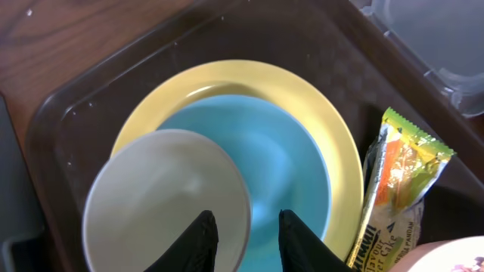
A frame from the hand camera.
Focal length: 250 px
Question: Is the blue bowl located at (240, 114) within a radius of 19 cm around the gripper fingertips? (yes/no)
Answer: yes

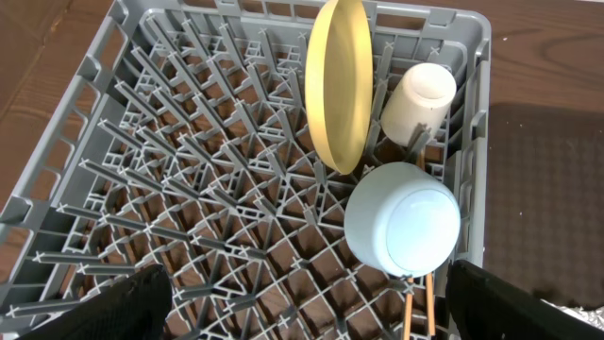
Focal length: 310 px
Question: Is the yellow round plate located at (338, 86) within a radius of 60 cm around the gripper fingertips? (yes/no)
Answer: yes

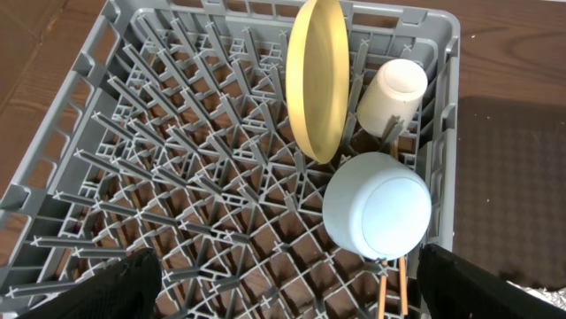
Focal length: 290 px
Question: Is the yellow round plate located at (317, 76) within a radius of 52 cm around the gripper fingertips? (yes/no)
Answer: yes

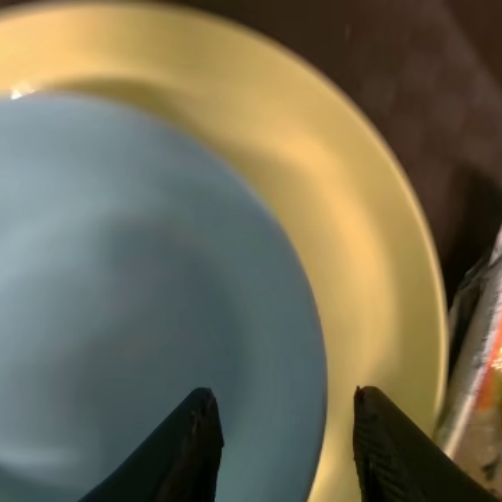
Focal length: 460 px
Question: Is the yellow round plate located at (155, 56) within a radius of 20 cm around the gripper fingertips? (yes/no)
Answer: yes

